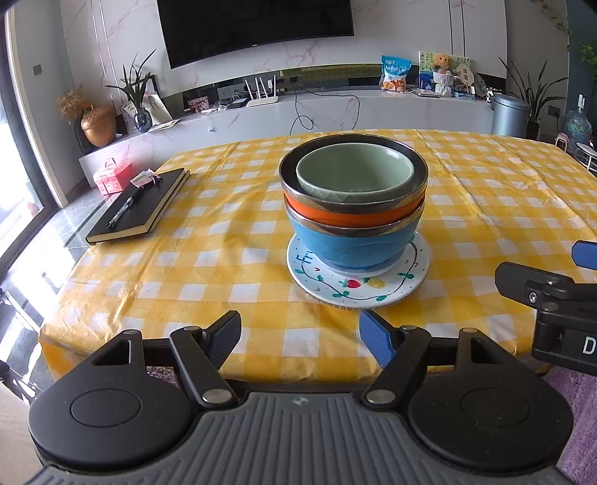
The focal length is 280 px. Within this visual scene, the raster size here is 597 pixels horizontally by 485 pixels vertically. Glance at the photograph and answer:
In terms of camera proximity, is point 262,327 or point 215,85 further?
point 215,85

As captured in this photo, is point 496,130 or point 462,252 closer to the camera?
point 462,252

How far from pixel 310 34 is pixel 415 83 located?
0.745 meters

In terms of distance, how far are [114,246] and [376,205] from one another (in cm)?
39.3

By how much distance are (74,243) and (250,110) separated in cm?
132.9

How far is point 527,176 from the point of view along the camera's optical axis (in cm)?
38.4

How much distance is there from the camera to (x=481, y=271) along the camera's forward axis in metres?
0.246

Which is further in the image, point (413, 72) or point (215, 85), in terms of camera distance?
point (215, 85)

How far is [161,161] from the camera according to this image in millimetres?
1663

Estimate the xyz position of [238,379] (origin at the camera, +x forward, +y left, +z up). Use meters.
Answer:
(0.202, 0.049, -0.104)

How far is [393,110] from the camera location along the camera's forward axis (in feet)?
4.578

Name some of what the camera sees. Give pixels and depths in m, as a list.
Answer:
- blue bowl (351, 244): 0.203 m
- orange bowl (347, 213): 0.186 m
- black notebook (138, 207): 0.408 m
- green bowl (355, 175): 0.244 m
- painted plate (358, 287): 0.242 m
- table (231, 239): 0.337 m

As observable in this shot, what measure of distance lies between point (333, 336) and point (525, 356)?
0.180 meters

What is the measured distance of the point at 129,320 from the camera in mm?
256

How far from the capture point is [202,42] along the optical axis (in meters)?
1.287

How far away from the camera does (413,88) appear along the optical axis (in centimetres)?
146.2

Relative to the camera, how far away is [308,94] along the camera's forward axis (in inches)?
58.27

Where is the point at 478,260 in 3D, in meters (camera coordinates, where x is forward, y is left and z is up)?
(0.259, -0.195, -0.012)
